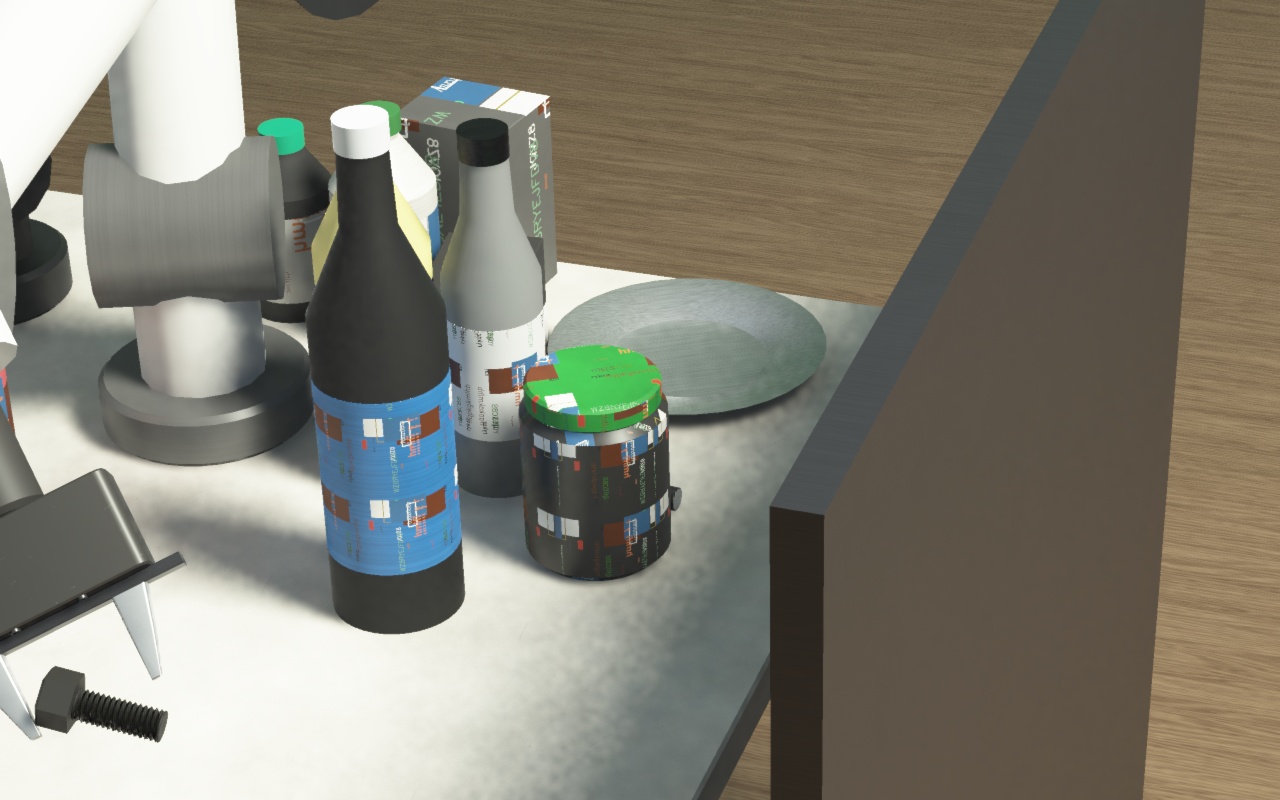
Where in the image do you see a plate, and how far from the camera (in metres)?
[704, 339], 1.884 metres

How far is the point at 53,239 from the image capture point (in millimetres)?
1966

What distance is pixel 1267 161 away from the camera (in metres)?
3.513

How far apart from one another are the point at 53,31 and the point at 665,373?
0.516 m

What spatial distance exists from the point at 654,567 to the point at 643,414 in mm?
105

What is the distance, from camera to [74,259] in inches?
79.37

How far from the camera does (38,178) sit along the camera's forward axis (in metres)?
1.902

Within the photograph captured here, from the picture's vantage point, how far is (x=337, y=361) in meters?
1.524

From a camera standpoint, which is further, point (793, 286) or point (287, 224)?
point (793, 286)

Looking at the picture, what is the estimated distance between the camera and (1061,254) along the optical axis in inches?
54.73

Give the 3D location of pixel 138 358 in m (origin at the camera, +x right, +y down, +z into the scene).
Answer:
(-0.319, -0.026, 1.818)

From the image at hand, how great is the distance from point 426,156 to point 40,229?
0.957ft

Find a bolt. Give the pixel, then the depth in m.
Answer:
(78, 704), 1.316 m

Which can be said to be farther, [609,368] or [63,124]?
[609,368]

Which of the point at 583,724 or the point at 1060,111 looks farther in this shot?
the point at 583,724

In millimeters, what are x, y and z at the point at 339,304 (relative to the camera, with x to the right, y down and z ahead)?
(-159, -51, 1515)

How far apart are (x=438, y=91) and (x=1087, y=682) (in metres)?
0.591

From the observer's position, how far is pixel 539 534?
1643 mm

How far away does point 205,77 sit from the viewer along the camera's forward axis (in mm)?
1697
